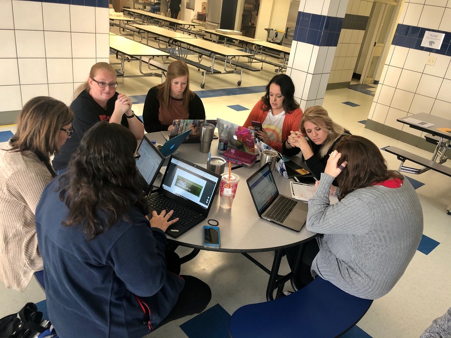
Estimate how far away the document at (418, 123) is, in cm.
405.1
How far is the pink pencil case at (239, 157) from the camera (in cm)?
246.1
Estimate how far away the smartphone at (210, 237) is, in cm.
170.4
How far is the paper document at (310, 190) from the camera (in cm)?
224.6
